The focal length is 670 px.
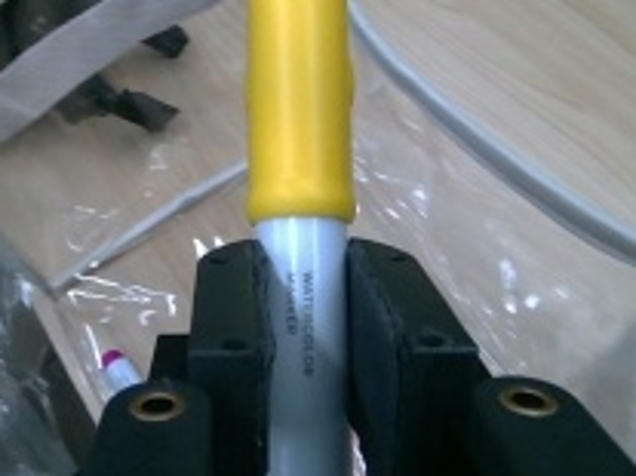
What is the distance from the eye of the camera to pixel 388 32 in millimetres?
477

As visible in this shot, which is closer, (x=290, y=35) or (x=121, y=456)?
(x=121, y=456)

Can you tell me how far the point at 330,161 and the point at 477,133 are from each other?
8.3 centimetres

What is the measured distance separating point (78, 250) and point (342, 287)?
1.096ft

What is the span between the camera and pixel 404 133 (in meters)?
0.436

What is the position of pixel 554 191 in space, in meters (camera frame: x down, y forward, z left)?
(-0.011, 0.172, -0.058)

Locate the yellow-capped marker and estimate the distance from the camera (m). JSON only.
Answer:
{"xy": [299, 78], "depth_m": 0.116}

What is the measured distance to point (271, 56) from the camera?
0.387ft

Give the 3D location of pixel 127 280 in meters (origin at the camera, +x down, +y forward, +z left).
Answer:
(0.026, 0.396, 0.116)

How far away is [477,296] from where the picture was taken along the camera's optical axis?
0.383m

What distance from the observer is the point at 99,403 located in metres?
0.360

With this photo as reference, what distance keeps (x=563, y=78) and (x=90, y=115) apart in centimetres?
30.5

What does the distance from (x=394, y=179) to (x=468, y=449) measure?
351mm

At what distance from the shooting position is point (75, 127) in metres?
0.451

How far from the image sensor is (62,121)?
1.491ft

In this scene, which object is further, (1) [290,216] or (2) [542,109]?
(2) [542,109]

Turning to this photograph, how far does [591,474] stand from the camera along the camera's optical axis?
6.3 cm

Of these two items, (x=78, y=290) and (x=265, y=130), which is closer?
(x=265, y=130)
